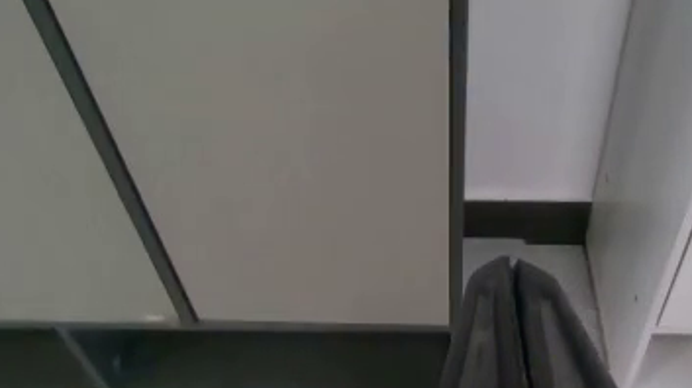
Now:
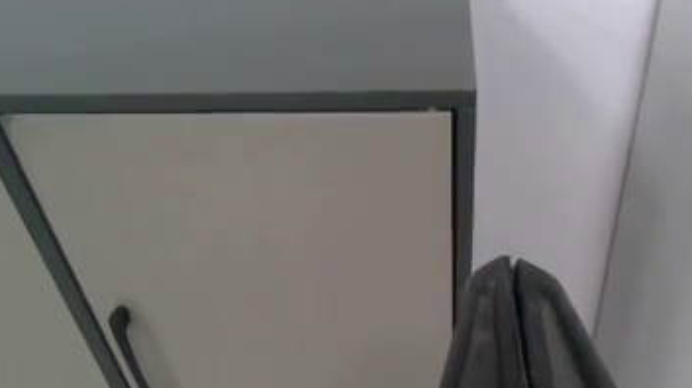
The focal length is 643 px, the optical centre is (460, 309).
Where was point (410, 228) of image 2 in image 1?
out of view
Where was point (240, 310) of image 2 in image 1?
out of view
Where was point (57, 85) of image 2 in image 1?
out of view
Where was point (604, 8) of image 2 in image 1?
out of view
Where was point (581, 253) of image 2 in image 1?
out of view
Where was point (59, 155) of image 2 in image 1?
out of view
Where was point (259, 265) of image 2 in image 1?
out of view
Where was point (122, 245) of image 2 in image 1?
out of view
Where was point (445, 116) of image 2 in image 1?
out of view
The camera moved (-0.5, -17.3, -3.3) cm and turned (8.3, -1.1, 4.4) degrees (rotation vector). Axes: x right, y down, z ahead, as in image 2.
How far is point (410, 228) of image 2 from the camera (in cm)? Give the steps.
In image 1: out of view, so can't triangulate
Estimated depth: about 36.7 cm
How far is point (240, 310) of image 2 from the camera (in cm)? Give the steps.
In image 1: out of view, so can't triangulate
Estimated depth: about 40.2 cm
